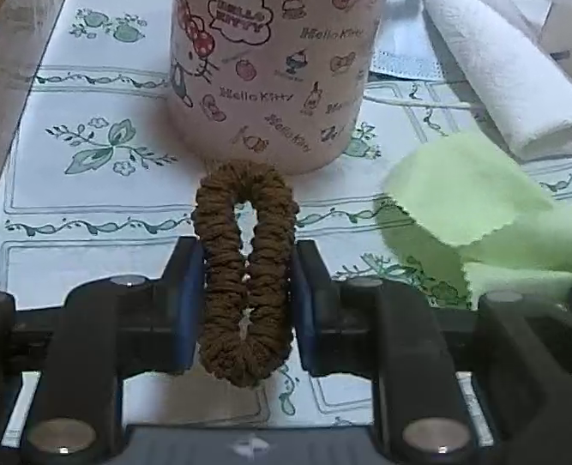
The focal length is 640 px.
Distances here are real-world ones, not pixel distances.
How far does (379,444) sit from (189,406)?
0.141 metres

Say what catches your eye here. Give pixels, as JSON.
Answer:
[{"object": "brown scrunchie", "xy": [246, 267]}]

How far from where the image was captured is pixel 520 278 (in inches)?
8.63

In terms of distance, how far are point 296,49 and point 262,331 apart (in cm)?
11.9

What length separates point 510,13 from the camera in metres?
0.313

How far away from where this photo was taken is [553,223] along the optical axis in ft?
0.705

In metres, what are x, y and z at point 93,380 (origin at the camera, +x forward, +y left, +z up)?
(0.075, 0.023, -0.019)

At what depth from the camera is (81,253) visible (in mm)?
223

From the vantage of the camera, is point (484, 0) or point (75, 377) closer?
point (75, 377)

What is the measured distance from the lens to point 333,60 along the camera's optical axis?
0.230m

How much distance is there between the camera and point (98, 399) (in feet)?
0.232

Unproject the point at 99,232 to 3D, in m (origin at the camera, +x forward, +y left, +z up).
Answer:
(0.231, 0.068, -0.001)

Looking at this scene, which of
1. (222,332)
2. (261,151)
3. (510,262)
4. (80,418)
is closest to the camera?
(80,418)

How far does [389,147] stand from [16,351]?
22.4 centimetres

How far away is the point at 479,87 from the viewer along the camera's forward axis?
300mm

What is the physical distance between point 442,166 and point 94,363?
7.57 inches

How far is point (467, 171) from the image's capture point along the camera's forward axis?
0.242 metres

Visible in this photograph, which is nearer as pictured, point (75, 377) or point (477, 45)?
point (75, 377)
